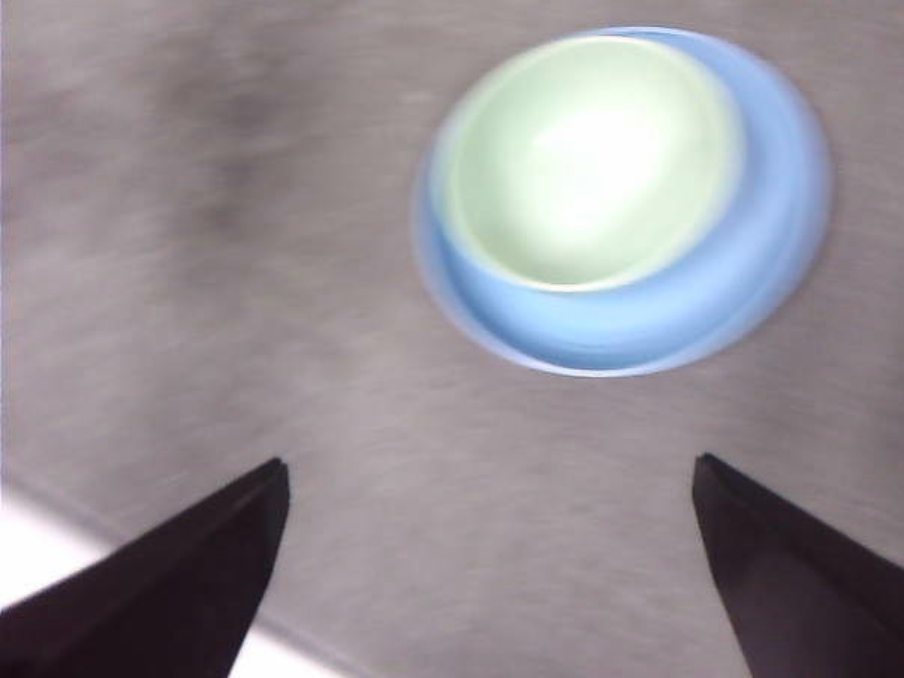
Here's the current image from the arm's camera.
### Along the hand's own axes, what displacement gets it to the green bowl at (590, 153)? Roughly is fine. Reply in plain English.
It needs 57 millimeters to the right, 19 millimeters up and 292 millimeters forward.

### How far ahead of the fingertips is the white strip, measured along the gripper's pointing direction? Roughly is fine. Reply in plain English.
202 millimeters in the pointing direction.

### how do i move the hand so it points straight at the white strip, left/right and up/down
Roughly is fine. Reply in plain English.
250 millimeters to the left and 187 millimeters down should do it.

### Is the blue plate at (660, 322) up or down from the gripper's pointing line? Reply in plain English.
In gripper coordinates, the vertical direction toward the blue plate at (660, 322) is down.

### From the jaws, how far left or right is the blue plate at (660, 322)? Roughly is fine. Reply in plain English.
Maybe 86 millimeters to the right.

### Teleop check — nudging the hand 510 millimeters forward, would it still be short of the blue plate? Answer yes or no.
No

